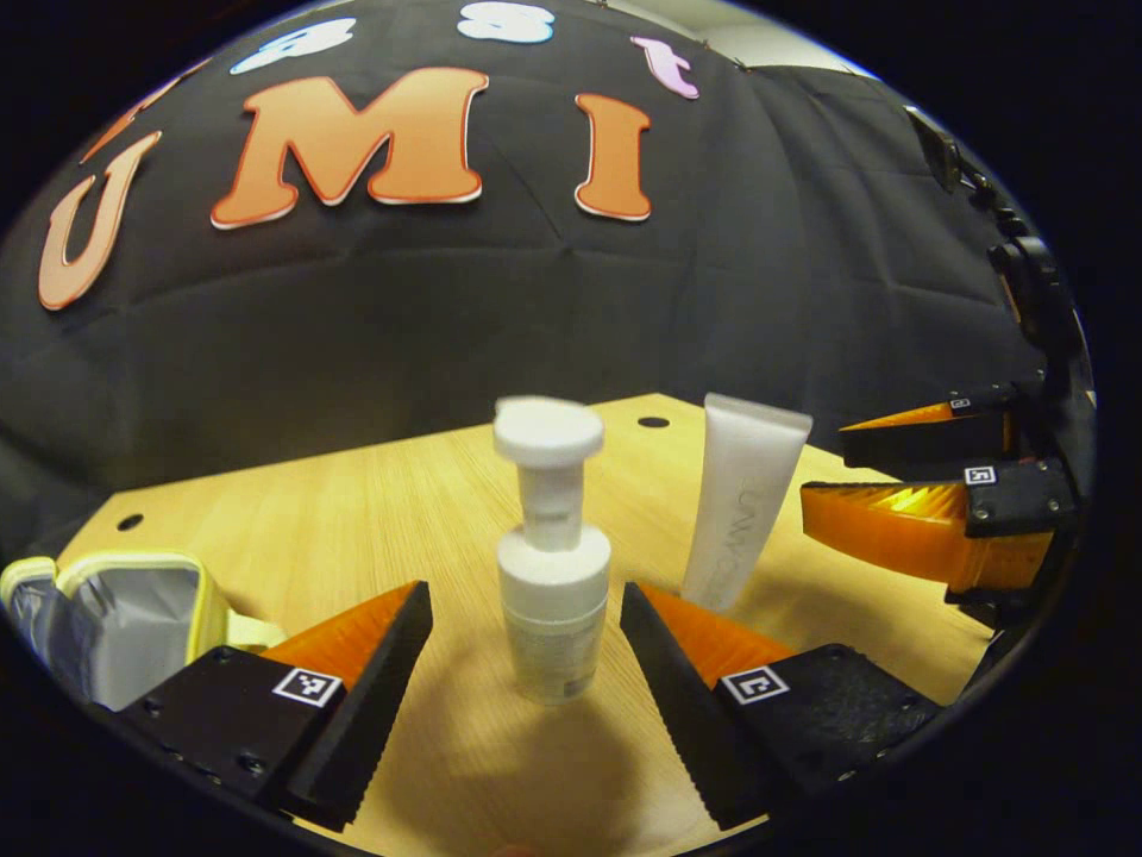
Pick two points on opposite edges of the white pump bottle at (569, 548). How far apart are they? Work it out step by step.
Real size ~ 4.0 cm
Opposite edges: (497, 550), (610, 548)
Size in the image = sqrt((610 - 497)**2 + (550 - 548)**2) = 113 px
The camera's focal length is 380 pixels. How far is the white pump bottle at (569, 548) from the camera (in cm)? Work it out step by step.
Depth = focal length * real size / size in the image = 380 * 4.0 / 113 = 13.5 cm
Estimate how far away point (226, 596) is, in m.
0.253
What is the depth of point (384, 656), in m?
0.085
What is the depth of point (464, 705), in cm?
17.6
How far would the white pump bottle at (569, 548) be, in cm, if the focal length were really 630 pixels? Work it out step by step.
Depth = focal length * real size / size in the image = 630 * 4.0 / 113 = 22.3 cm
